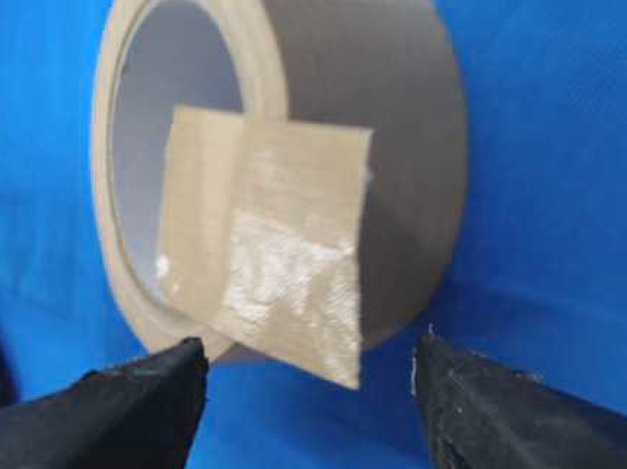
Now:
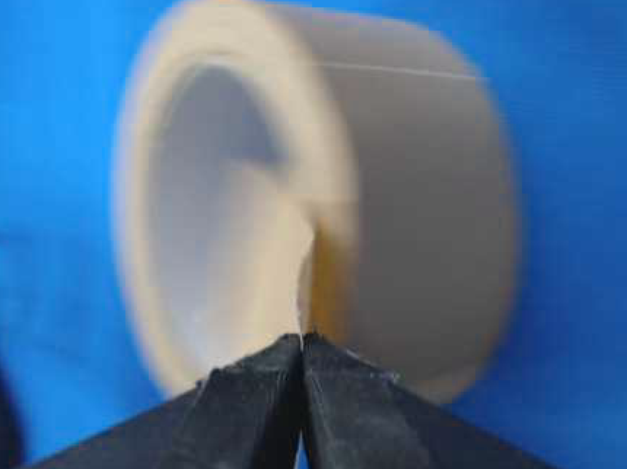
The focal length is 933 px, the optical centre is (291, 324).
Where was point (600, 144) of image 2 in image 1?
[545, 68]
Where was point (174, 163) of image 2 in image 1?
[142, 103]
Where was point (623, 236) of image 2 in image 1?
[566, 158]
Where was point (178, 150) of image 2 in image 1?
[146, 90]
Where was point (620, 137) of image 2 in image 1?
[564, 59]
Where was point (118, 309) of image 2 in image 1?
[103, 264]
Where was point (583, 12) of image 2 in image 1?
out of view
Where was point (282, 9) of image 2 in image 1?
out of view
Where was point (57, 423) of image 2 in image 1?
[47, 381]
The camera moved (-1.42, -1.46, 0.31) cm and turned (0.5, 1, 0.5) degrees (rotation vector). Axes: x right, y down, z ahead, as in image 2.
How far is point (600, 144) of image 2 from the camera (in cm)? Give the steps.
In image 1: (545, 68)
Lens distortion: small
Corrected for the turn = (545, 68) rotated by (-0.5, -1, -0.5) degrees = (525, 76)
Shift in x = 525 - 600 = -75 px
Pixels from centre = 525 - 291 = 234 px
Depth = (focal length × move right - pixels from centre × move ahead) / shift = (933 × (-1.42) - 234 × 0.31) / (-75) = (-1324.86 - 72.54) / (-75) = -1397.4 / (-75) = 18.6 cm
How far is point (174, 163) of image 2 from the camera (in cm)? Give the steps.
In image 1: (142, 103)
Lens distortion: small
Corrected for the turn = (142, 103) rotated by (-0.5, -1, -0.5) degrees = (124, 112)
Shift in y = 112 - 163 = -51 px
Pixels from centre = 112 - 324 = -212 px
Depth = (focal length × move down - pixels from centre × move ahead) / shift = (933 × (-1.46) - (-212) × 0.31) / (-51) = (-1362.18 - (-65.72)) / (-51) = -1296.46 / (-51) = 25.4 cm
